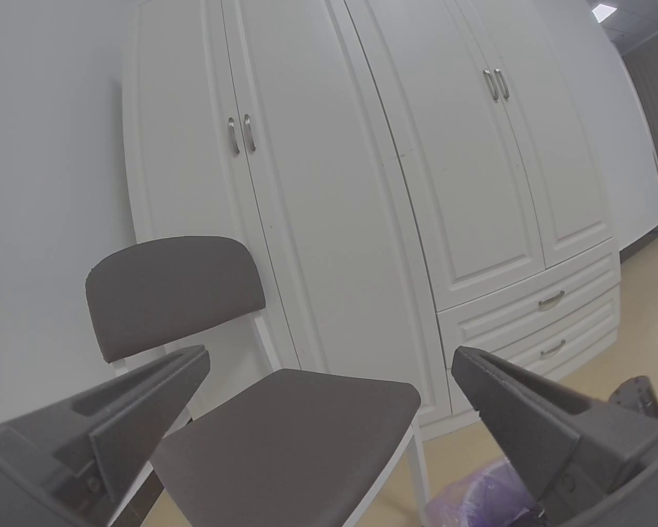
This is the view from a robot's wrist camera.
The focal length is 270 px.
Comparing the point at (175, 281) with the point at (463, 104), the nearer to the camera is the point at (175, 281).
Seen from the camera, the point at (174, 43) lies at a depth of 62 cm.
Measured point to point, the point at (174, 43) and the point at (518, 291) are 135 cm apart.
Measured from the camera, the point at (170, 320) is 49 cm away.
